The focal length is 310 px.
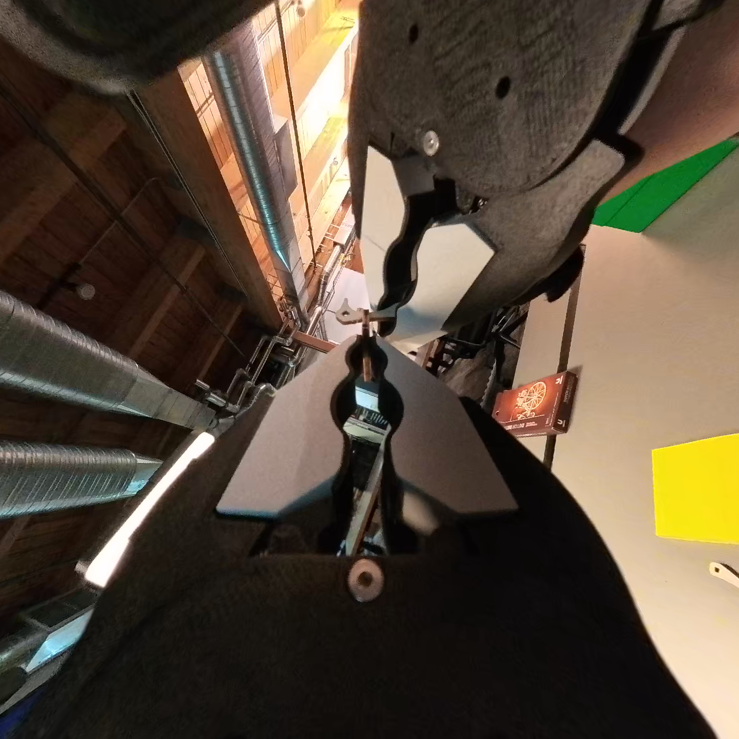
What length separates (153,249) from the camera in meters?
3.02

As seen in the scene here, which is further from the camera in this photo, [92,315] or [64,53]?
[92,315]

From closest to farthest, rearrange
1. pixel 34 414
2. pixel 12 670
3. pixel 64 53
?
pixel 64 53 → pixel 12 670 → pixel 34 414

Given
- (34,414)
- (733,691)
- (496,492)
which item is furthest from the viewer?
(34,414)

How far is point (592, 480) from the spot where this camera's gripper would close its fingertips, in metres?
0.37

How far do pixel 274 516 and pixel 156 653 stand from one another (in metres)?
0.03

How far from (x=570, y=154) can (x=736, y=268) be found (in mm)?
379

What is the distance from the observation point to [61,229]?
7.279ft

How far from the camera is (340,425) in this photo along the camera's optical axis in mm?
88

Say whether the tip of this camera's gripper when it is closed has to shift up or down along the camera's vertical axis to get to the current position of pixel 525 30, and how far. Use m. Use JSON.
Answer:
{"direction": "up", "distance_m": 0.050}

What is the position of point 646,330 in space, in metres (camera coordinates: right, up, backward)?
(0.328, 0.046, -0.368)

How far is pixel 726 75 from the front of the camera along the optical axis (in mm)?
66

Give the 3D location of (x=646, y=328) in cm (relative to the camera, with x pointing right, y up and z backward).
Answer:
(32.9, 4.8, -36.8)

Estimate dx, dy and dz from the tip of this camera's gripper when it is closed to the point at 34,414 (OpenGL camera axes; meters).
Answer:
(-2.713, -0.381, -2.355)

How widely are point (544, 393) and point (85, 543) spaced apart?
4.78 meters

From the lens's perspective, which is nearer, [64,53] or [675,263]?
[64,53]

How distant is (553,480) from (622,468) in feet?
1.16

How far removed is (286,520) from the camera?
63 millimetres

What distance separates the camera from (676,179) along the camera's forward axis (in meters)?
0.38

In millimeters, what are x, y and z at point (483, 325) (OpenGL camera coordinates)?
(809, 310, -2198)

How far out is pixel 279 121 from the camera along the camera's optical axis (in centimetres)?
282.3

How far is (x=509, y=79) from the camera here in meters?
0.07

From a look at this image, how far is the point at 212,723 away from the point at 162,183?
3742 millimetres

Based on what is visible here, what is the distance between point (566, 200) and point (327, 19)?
6.65m

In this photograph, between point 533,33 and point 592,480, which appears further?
point 592,480

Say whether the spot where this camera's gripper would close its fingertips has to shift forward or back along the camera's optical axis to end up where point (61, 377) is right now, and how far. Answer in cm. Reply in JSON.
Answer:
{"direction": "forward", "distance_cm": 181.4}

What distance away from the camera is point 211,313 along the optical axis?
14.125 ft
